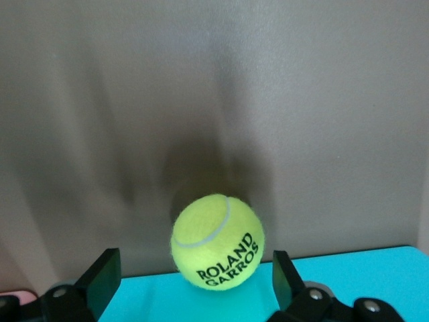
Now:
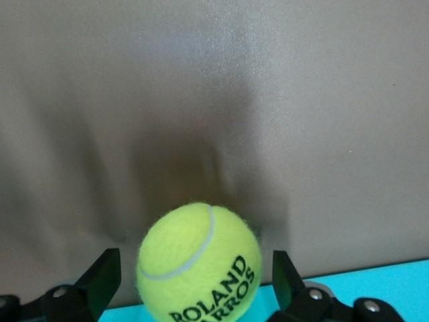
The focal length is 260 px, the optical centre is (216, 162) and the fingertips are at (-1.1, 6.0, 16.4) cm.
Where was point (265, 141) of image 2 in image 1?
[262, 136]
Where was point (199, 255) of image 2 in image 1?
[219, 231]
